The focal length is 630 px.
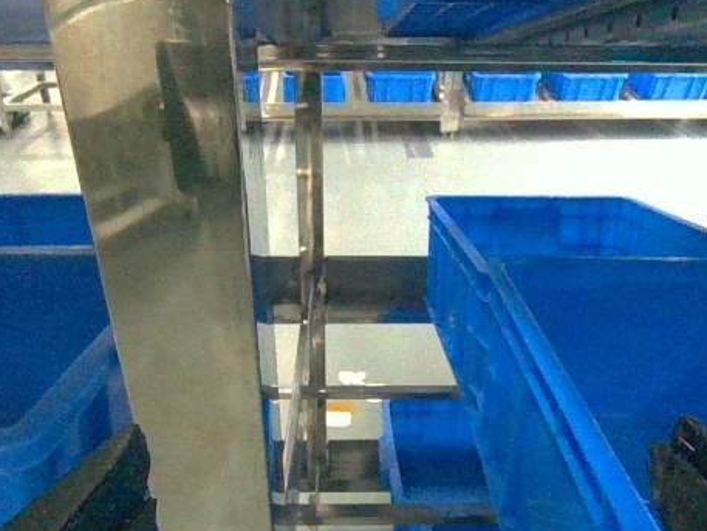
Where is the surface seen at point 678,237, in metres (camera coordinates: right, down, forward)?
(0.430, -0.036, 0.827)

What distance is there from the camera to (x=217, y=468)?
17.8 centimetres

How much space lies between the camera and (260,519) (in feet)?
0.616

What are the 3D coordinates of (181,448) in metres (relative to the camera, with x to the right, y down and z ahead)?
(-0.048, 0.051, 0.172)

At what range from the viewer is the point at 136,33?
0.407ft

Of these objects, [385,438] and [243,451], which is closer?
[243,451]

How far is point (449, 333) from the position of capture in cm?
74.6

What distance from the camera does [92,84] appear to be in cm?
12.8

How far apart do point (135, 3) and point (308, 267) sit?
2.824 feet

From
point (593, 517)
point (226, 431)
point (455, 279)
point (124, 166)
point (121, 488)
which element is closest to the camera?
point (121, 488)

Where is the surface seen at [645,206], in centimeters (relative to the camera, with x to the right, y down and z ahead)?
(42.3, -8.5, 90.8)

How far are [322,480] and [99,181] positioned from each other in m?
1.096

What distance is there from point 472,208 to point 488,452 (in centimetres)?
52.2

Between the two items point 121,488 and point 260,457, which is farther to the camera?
point 260,457

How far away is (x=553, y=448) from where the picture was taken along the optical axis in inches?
13.84

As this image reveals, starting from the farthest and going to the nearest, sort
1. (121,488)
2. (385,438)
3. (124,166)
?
(385,438), (124,166), (121,488)

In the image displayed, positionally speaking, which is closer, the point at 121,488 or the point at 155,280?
the point at 121,488

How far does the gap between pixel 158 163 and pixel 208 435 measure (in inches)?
3.06

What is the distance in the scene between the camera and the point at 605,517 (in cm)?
27.3

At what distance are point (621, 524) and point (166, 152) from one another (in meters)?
0.234

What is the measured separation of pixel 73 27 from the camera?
123mm

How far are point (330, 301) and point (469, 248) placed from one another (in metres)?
0.367

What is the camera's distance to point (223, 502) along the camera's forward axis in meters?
0.184
